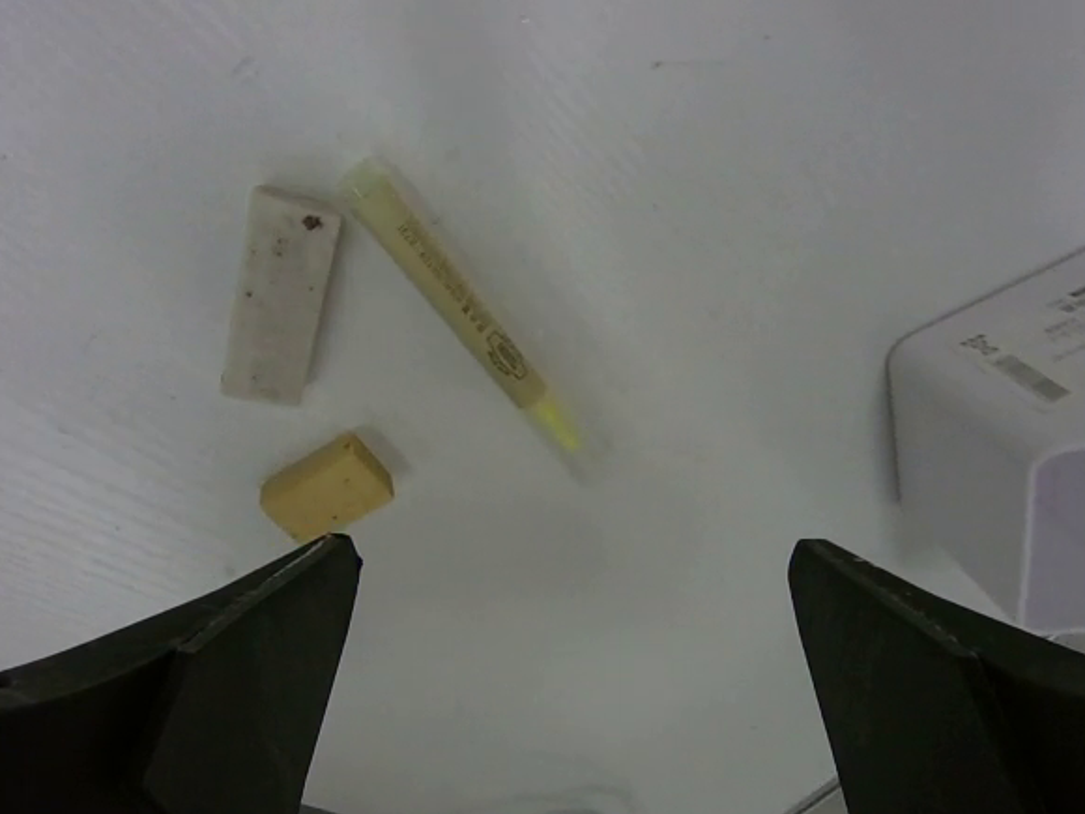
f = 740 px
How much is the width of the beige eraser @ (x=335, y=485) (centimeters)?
2.3 cm
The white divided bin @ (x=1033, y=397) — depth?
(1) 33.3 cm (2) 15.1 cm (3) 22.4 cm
3
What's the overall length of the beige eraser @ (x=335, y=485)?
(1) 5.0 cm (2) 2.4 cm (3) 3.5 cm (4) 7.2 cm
3
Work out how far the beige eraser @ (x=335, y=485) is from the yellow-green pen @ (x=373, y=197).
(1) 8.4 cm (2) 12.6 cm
1
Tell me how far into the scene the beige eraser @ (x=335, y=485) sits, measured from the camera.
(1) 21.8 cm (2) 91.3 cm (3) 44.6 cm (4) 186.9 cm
1
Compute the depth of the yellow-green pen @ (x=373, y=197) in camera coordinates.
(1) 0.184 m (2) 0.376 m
1
